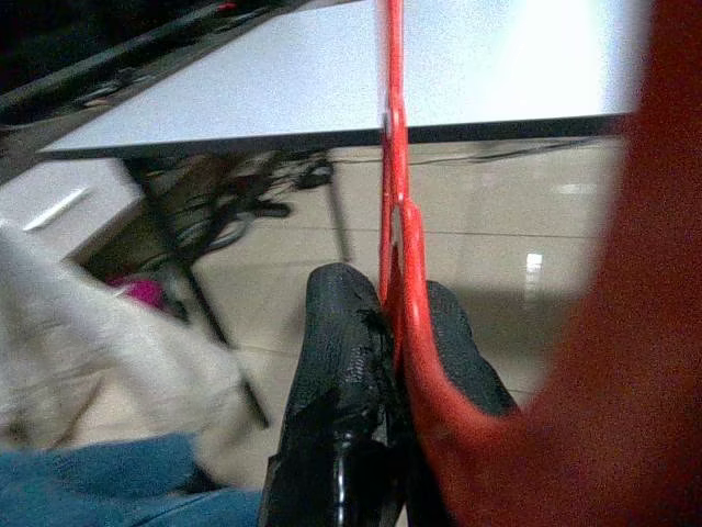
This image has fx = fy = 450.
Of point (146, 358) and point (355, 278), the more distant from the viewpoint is point (146, 358).
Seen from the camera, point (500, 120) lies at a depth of thirty-four centimetres.
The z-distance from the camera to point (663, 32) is six centimetres.
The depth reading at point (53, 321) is forty-one centimetres.
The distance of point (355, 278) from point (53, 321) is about forty-two centimetres.
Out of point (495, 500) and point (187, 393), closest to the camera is point (495, 500).
